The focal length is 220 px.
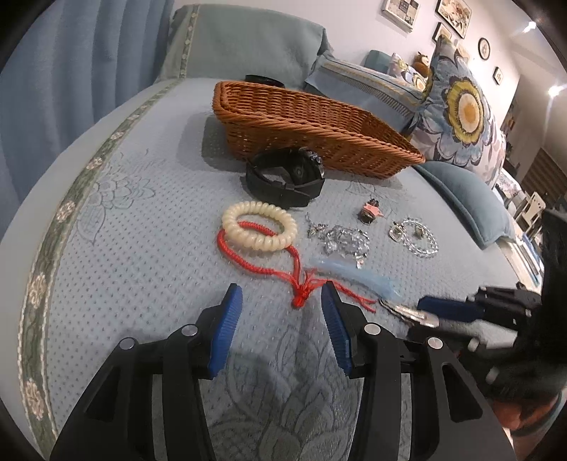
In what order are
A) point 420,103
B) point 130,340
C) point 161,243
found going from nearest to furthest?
1. point 130,340
2. point 161,243
3. point 420,103

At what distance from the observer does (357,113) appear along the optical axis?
35.5 centimetres

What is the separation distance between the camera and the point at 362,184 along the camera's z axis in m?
0.26

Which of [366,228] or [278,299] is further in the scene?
[366,228]

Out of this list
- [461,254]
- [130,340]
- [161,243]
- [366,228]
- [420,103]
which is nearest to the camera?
[130,340]

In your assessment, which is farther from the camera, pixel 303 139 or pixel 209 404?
pixel 303 139

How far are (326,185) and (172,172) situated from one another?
0.16m

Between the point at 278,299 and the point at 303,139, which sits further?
the point at 303,139

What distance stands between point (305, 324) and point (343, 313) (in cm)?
4.2

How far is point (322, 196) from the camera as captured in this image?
217mm

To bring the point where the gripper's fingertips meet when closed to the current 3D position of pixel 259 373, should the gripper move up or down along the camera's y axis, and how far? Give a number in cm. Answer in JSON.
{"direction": "down", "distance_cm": 3.8}

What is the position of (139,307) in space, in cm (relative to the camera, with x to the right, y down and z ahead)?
(-8.4, 4.3, 10.2)

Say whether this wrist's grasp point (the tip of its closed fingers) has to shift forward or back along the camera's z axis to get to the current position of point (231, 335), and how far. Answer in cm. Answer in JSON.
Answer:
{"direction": "back", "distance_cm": 4.0}

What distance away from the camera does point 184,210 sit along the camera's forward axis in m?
0.16

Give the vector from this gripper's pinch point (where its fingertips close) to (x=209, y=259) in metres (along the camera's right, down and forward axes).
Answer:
(-0.048, -0.019, 0.008)

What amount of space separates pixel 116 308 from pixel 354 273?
0.17 m

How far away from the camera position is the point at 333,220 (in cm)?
19.7

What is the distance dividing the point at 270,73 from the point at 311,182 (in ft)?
3.36

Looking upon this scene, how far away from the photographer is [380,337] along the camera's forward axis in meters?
0.07

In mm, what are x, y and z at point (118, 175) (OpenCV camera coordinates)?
(-170, -61, 172)

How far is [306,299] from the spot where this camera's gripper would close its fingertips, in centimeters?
1.6

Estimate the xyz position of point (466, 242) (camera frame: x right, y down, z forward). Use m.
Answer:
(0.318, 0.013, 0.278)

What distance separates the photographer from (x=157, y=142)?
0.23 metres

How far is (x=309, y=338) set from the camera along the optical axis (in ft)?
0.39

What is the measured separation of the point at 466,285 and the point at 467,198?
286 mm

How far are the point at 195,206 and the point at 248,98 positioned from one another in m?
0.23

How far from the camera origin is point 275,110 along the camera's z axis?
31.8cm
